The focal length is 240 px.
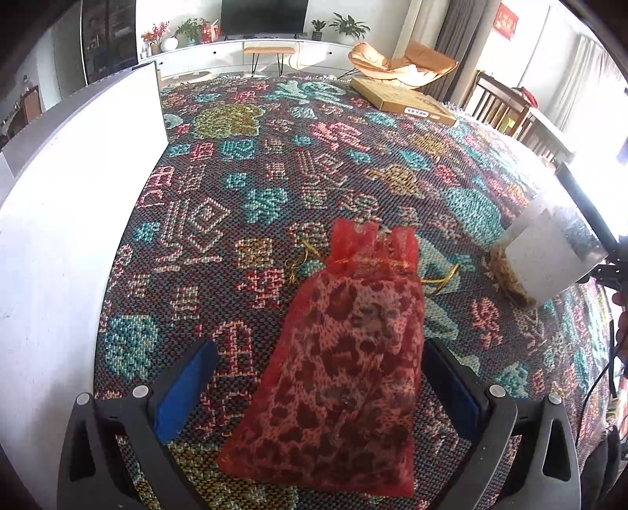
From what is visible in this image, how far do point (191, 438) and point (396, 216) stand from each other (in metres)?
0.208

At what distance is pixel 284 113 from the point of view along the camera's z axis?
25.9 centimetres

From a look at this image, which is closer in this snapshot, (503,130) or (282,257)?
(282,257)

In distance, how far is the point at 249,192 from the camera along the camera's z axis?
0.174 metres

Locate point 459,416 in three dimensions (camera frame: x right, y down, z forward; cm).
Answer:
(5.2, 5.4, 6.6)

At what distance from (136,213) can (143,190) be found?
2.8 centimetres

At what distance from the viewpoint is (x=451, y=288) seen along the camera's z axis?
16.2cm

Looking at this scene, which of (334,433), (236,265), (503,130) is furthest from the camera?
(503,130)

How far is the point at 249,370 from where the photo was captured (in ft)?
0.373

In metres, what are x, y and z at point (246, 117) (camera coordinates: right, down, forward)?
(-0.087, -0.183, 0.241)

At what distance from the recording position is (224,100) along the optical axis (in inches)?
10.52

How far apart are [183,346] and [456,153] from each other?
38.9 centimetres

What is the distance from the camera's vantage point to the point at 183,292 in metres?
0.127

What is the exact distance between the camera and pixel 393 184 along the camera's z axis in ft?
0.686

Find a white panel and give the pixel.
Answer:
(59,235)

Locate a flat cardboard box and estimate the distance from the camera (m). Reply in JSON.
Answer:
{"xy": [404, 104], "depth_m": 0.313}

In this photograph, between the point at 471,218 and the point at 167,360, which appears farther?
the point at 471,218

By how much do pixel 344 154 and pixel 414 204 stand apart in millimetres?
86

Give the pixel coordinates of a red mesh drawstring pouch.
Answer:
[345,365]

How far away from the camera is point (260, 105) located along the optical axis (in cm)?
26.5
